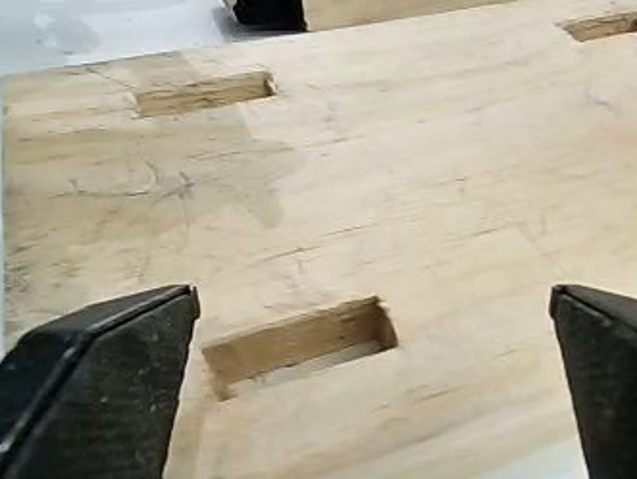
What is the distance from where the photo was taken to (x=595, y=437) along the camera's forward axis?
0.261 feet

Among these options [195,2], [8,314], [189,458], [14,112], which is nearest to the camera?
[189,458]

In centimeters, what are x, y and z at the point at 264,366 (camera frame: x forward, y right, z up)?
(12.3, -1.1, -2.7)

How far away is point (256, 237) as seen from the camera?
0.437ft

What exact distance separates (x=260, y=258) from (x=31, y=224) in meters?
0.053

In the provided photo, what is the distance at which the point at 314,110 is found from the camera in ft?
0.546

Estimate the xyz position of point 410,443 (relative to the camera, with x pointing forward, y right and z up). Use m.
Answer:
(0.100, 0.016, -0.036)

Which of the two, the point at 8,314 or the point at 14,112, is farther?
the point at 14,112

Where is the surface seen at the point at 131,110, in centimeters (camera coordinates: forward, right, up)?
(16.9, -5.1, 3.5)

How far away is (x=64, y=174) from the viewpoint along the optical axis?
0.151 m

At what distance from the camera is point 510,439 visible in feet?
0.363

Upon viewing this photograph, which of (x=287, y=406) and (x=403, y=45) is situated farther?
(x=403, y=45)

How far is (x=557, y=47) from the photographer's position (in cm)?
18.9

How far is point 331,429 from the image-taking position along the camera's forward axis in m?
0.102

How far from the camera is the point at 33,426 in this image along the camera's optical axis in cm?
6.1

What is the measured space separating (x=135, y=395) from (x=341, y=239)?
62 millimetres

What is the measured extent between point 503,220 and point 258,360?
64 millimetres

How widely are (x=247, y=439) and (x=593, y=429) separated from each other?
57mm

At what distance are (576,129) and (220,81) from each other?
4.09 inches

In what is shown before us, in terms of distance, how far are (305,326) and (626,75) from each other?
13.4 cm

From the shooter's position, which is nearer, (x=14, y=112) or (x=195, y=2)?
(x=14, y=112)

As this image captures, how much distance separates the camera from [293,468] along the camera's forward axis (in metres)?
0.098

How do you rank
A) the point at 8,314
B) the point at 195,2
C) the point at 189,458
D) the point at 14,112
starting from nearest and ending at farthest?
the point at 189,458 → the point at 8,314 → the point at 14,112 → the point at 195,2
